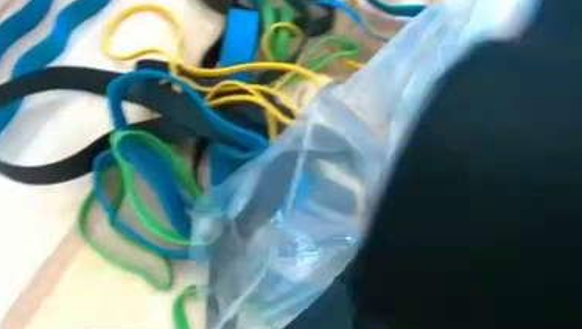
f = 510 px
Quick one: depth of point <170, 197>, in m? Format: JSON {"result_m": 0.252}
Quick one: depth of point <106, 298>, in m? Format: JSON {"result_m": 0.245}
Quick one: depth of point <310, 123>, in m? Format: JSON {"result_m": 0.233}
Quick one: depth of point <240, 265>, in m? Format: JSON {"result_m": 0.237}
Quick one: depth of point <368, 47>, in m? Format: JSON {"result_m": 0.310}
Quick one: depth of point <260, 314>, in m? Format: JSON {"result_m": 0.226}
